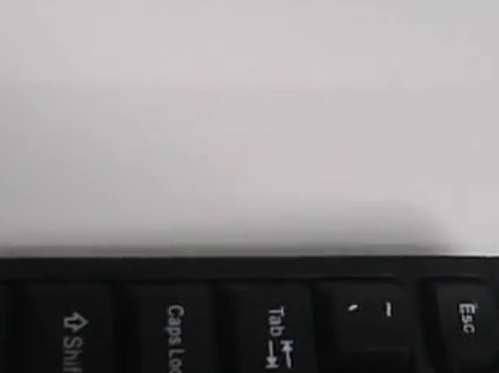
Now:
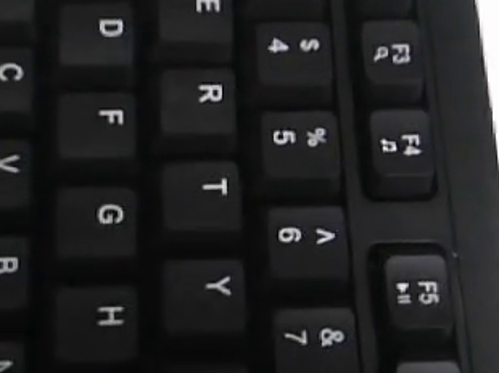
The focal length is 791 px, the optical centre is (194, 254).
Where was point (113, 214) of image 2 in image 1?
out of view
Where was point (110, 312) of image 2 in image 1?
out of view
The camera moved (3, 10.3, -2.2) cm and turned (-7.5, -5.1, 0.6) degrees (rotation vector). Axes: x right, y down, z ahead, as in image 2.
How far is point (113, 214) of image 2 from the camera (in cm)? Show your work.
Same point in image 1: out of view, so can't triangulate
Estimated depth ≈ 14.2 cm
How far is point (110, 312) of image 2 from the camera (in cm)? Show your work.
Same point in image 1: out of view, so can't triangulate
Estimated depth ≈ 13.6 cm
